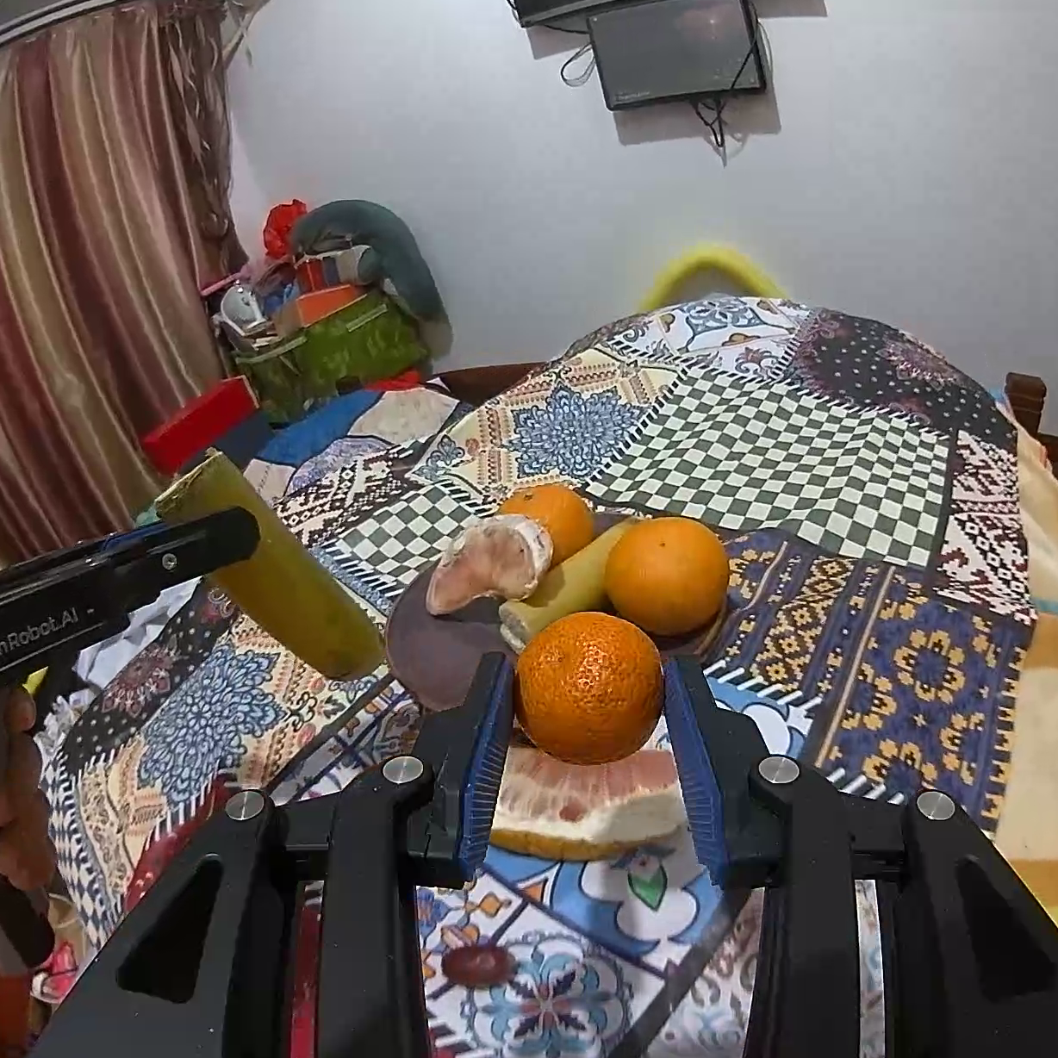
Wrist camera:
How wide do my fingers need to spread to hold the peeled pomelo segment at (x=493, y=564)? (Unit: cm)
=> 4.4
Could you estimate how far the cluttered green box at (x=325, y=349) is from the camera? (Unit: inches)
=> 54.2
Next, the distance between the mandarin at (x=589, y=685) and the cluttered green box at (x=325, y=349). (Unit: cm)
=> 159.6
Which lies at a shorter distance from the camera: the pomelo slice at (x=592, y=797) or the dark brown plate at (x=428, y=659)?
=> pomelo slice
